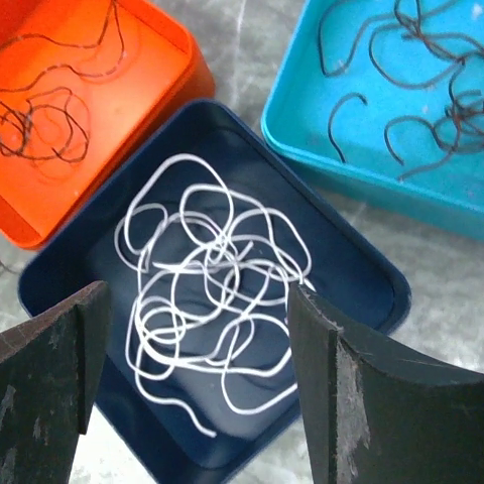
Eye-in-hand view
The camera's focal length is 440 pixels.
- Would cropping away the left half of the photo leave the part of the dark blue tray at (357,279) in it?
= yes
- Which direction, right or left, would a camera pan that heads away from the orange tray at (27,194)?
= right
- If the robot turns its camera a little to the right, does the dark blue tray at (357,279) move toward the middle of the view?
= yes
